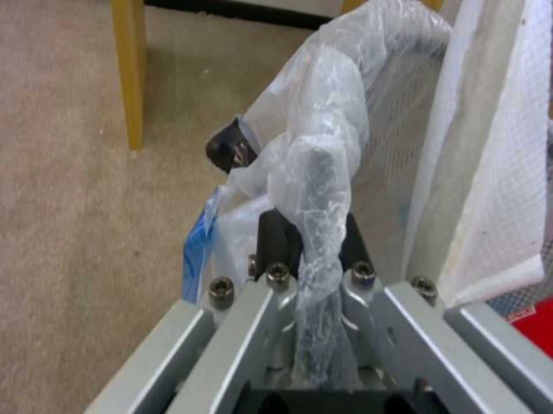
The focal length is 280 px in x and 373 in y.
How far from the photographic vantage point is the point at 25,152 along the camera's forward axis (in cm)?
54.7

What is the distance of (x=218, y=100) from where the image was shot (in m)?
0.768

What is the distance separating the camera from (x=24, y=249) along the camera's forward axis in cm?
45.7

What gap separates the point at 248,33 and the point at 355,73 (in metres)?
1.062

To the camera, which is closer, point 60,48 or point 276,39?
point 60,48

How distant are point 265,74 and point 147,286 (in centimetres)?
65.8

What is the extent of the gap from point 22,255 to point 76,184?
12.2cm

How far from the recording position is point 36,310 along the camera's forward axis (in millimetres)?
418

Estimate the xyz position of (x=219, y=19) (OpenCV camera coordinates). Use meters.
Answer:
(-0.222, -0.549, 1.088)

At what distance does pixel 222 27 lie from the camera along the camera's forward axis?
105.2 cm

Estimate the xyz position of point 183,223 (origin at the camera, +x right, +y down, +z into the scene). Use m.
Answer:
(-0.171, 0.021, 0.517)

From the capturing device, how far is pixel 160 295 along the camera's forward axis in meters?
0.440

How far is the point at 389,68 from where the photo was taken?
14.4 centimetres

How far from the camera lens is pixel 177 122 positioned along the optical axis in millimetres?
675

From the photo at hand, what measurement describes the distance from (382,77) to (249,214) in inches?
3.58

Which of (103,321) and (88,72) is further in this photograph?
(88,72)

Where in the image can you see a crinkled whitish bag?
[311,132]

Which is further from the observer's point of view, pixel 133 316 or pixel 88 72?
pixel 88 72
